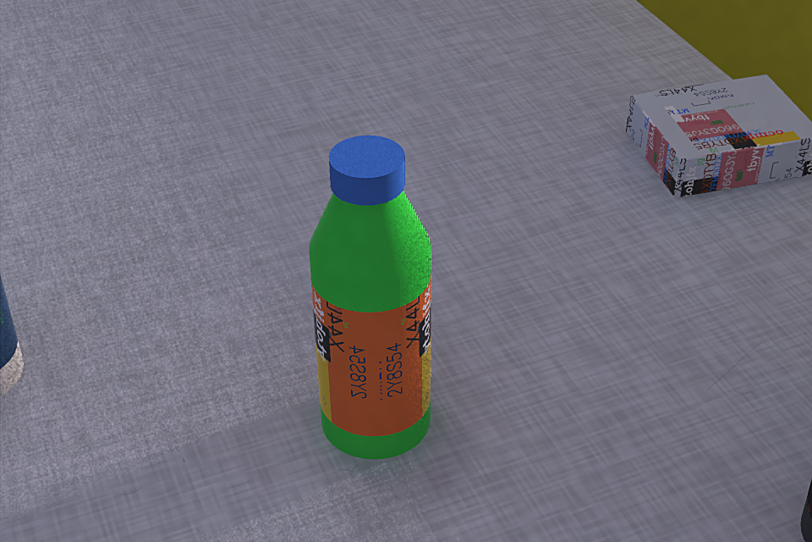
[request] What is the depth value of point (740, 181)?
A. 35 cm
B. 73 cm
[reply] B
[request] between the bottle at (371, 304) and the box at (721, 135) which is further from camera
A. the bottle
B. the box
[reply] B
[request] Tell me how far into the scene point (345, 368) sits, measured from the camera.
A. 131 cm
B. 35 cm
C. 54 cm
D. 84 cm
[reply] C
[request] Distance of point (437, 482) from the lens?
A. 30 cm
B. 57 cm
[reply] B
